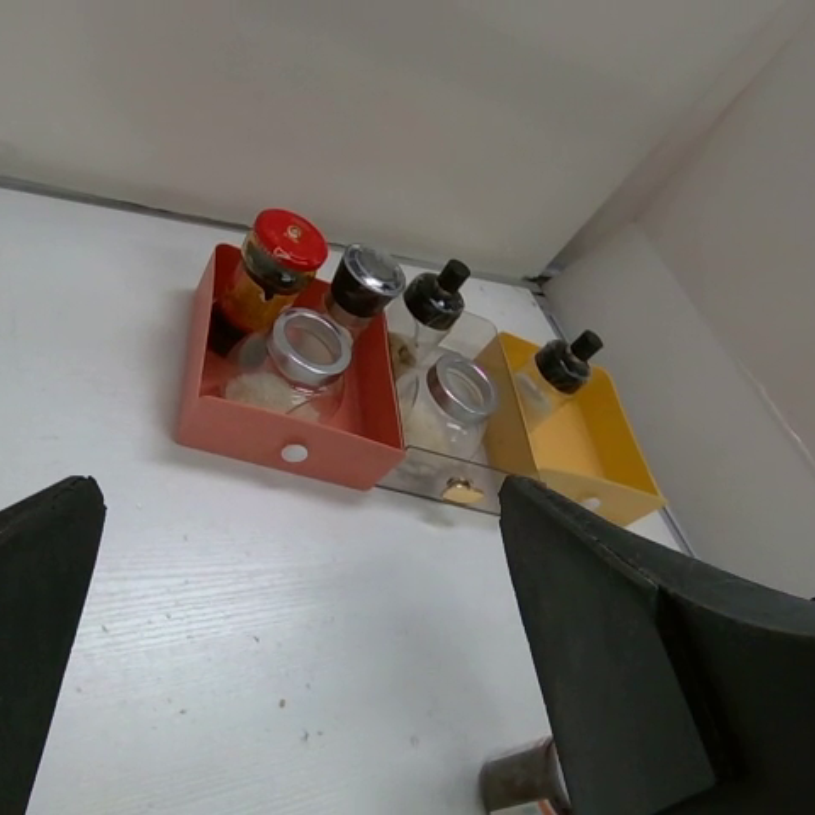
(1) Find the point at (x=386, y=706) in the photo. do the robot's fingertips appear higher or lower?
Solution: The robot's fingertips are higher in the photo.
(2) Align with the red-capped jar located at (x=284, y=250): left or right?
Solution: For the red-capped jar located at (x=284, y=250), it's left.
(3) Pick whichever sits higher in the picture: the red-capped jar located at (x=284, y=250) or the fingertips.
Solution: In the picture, the red-capped jar located at (x=284, y=250) appears higher than the fingertips.
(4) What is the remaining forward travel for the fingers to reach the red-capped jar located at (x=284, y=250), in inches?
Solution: The red-capped jar located at (x=284, y=250) is 14 in ahead.
